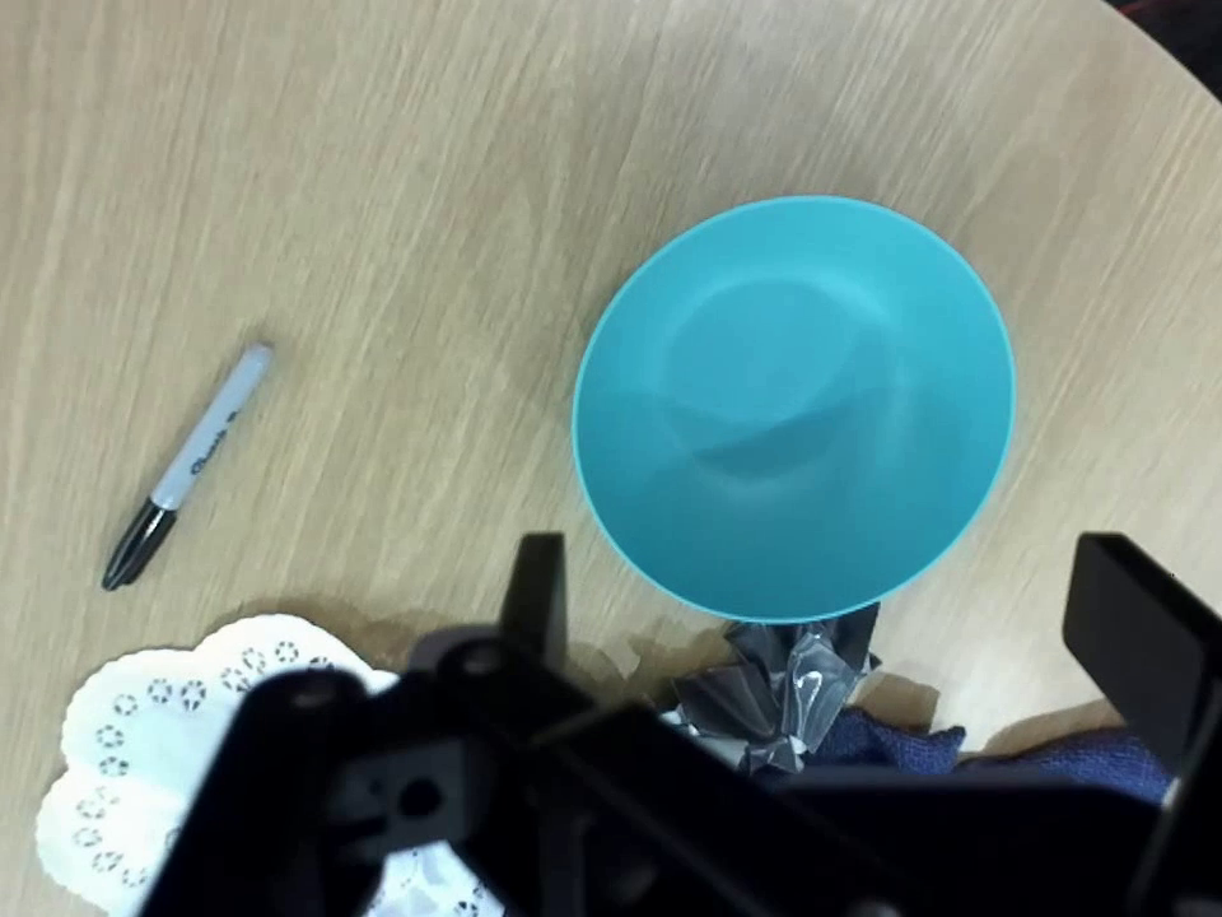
(1) If I poke the turquoise bowl near column 796, row 408 on its left side, will it slide toward the centre of the photo?
Solution: No.
(2) Does a leftward nudge carry the turquoise bowl near column 796, row 408 away from the centre or toward the centre of the image?
Solution: Toward the centre.
